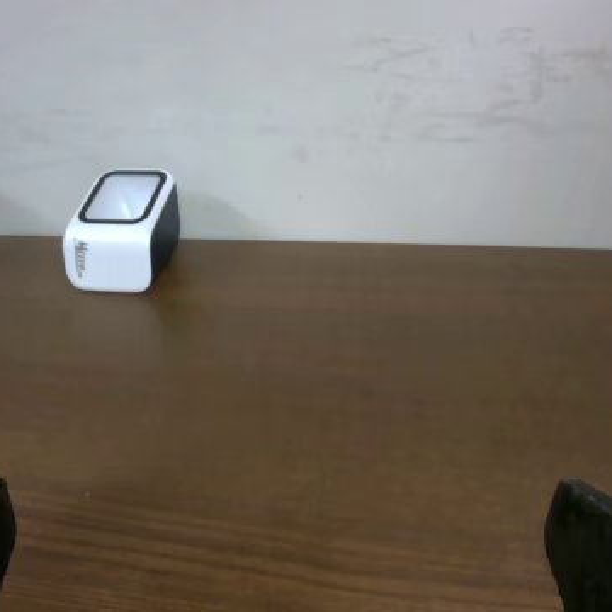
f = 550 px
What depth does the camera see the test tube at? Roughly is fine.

test tube not visible

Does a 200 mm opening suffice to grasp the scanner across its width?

yes

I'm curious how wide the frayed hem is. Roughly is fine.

not in view

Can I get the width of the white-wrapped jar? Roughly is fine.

no white-wrapped jar visible

